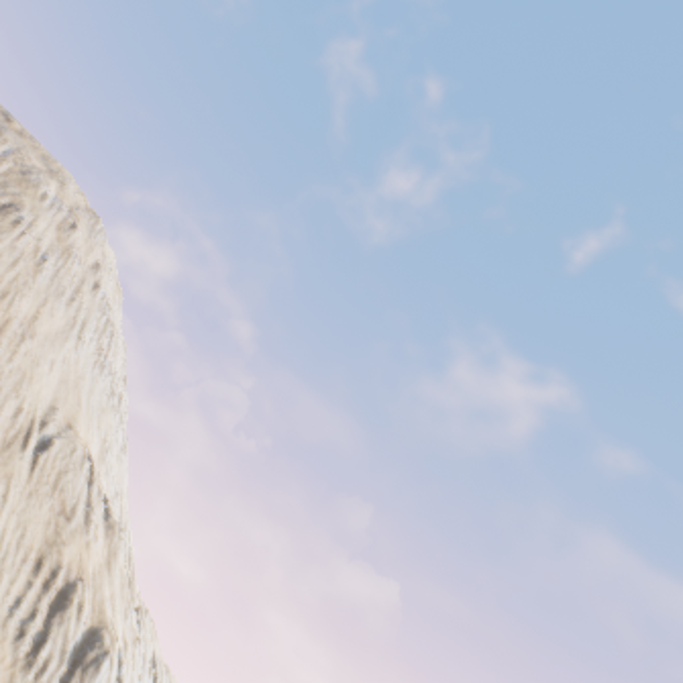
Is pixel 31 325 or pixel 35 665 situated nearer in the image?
pixel 35 665

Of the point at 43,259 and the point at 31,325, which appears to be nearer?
the point at 31,325

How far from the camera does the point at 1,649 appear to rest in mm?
36583

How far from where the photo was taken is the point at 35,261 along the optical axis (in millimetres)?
59663

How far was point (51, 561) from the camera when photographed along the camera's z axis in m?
44.8

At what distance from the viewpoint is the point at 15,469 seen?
4559cm

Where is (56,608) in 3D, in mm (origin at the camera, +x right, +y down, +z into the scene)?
(-17658, 15617, 42284)

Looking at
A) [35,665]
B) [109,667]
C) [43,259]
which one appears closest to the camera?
[35,665]

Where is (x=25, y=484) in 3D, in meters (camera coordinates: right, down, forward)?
(-22.11, 9.33, 46.35)

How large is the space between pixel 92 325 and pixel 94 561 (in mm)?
28549

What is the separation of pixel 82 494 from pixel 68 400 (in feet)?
34.6

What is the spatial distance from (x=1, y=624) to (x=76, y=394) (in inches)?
1119

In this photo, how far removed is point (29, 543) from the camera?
43622 mm

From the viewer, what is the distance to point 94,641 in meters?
43.7

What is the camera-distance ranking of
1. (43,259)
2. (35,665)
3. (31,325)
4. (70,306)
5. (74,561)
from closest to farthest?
(35,665) → (74,561) → (31,325) → (43,259) → (70,306)

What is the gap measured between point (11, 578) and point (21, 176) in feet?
135

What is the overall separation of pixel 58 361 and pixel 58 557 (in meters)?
20.6

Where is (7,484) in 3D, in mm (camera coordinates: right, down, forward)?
(-22181, 8864, 43933)

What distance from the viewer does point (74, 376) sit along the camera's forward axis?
64.0m

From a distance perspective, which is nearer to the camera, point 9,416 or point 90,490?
point 9,416

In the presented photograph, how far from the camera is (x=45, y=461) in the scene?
49956 mm

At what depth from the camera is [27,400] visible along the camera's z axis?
167 ft

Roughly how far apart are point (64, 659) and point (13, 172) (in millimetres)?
45111
